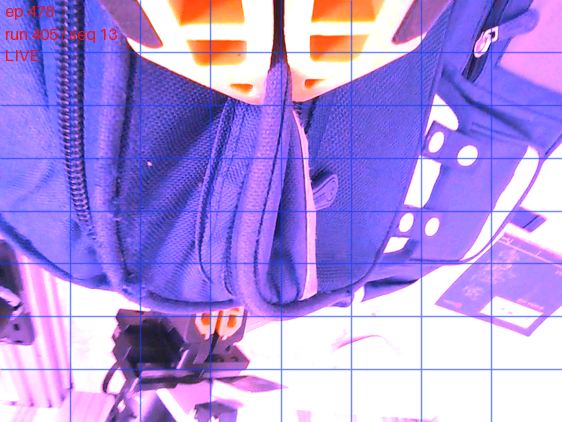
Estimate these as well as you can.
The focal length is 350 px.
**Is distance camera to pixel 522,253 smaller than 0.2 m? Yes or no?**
No

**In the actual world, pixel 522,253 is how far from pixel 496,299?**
approx 0.085 m

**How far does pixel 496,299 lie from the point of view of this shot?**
Depth: 0.479 m.

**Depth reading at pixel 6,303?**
Depth: 0.415 m.

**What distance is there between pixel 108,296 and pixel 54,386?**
About 0.269 m.

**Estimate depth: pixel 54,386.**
Its depth is about 0.580 m.

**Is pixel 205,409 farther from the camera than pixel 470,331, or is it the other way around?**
Pixel 470,331 sits farther back.

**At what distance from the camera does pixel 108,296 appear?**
About 0.457 m.

